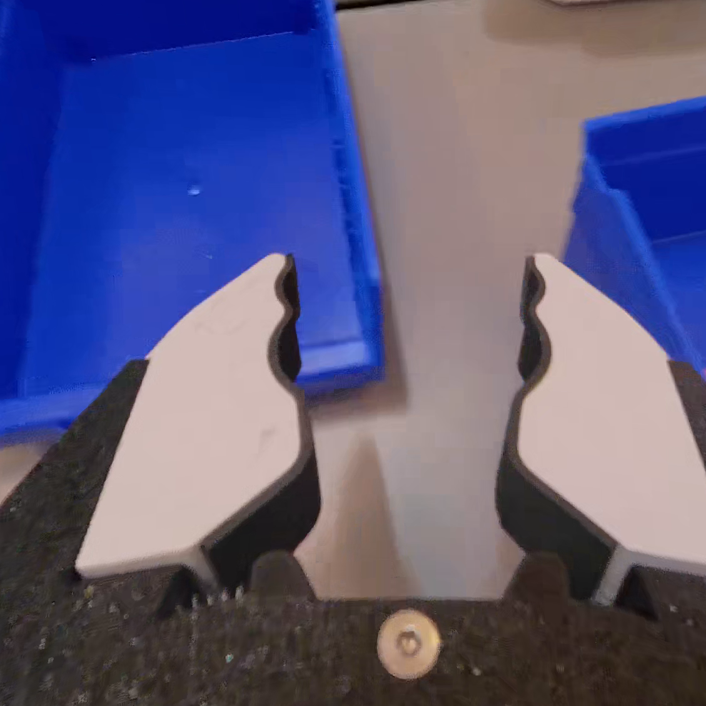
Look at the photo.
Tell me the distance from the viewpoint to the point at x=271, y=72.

34.7 cm

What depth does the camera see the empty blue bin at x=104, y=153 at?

34.2 cm

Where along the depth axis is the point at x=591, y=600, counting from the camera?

6.8 cm

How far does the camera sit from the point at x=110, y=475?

7.6 cm

